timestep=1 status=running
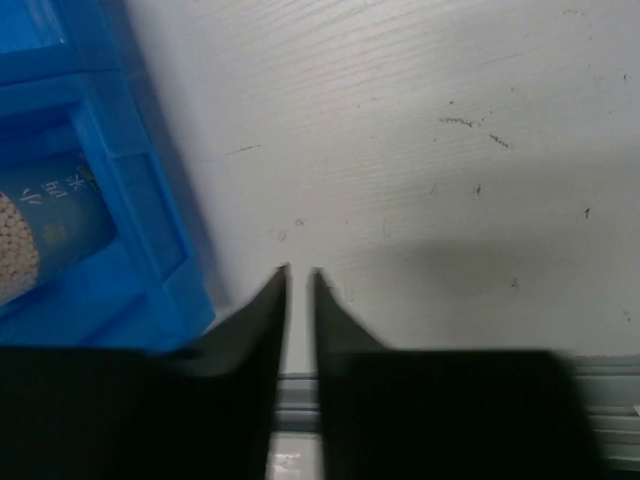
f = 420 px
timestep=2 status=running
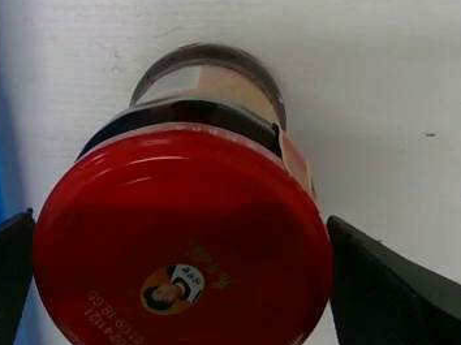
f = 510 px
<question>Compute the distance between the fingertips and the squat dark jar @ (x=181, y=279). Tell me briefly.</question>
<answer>Close to 4.1 centimeters.</answer>
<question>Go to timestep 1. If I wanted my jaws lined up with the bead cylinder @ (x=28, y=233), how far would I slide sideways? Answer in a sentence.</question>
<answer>That's 12.1 centimeters left.</answer>
